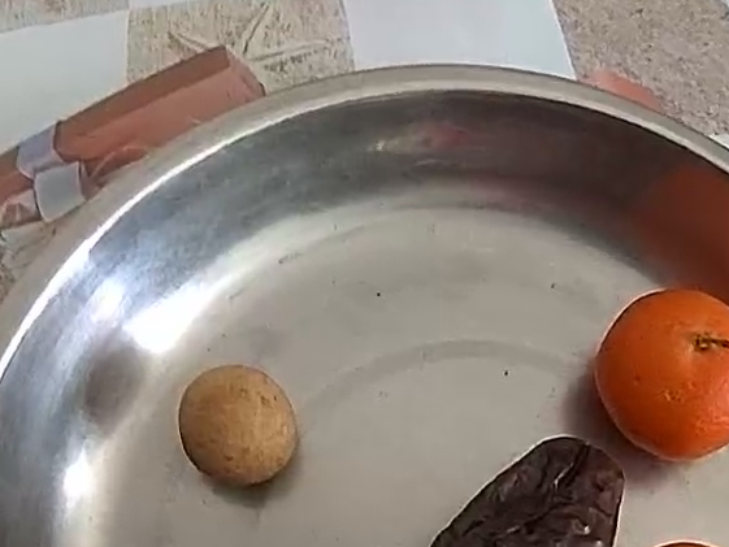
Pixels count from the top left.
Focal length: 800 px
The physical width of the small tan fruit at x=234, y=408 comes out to 1.0 inches.
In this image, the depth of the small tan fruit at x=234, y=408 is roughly 6.6 inches.
